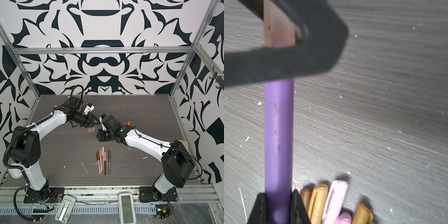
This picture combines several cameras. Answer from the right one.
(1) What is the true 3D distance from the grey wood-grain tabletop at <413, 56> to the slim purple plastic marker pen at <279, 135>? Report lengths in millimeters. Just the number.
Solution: 181
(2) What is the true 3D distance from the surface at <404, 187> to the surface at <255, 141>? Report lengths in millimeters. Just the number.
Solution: 191
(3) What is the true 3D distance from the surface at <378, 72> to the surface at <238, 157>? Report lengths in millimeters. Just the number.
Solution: 230
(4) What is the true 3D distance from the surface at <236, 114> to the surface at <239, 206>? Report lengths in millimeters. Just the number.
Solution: 139
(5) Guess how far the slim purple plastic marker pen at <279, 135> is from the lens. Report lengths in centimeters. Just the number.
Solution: 7.7
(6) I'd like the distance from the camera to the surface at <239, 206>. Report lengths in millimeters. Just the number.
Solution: 242
